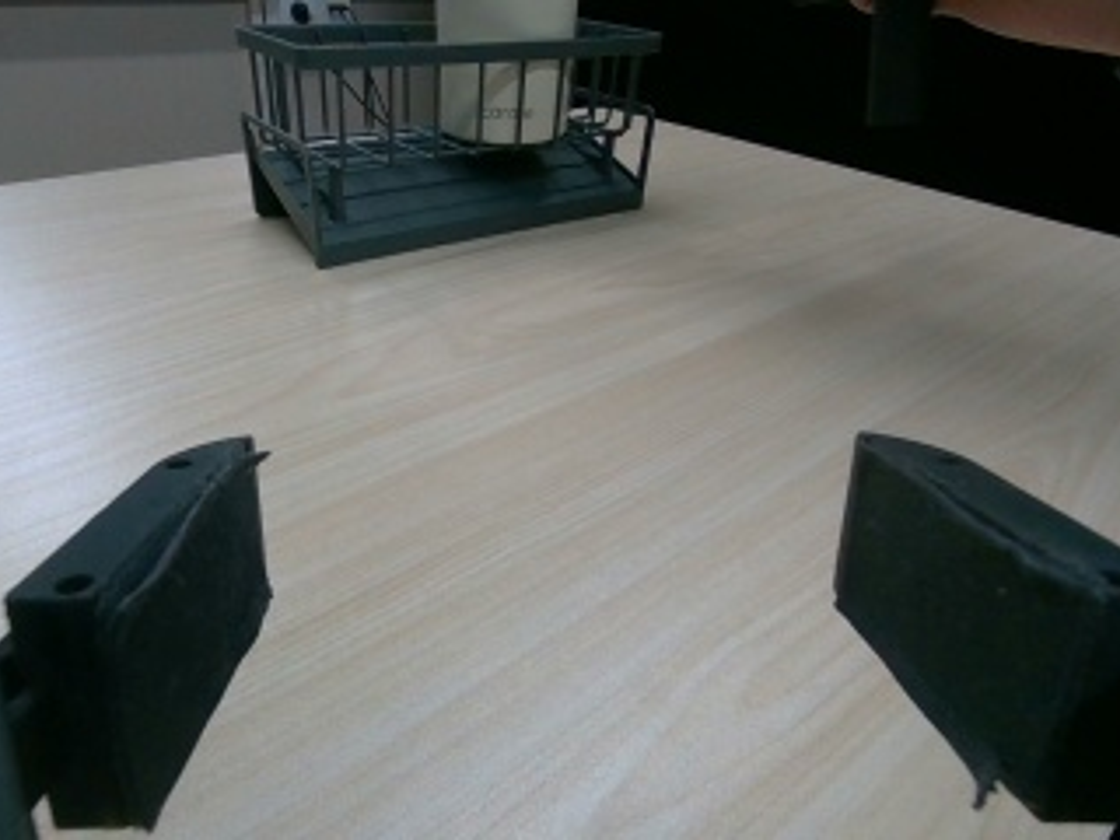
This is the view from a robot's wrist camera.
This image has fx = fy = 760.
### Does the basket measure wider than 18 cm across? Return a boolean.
False

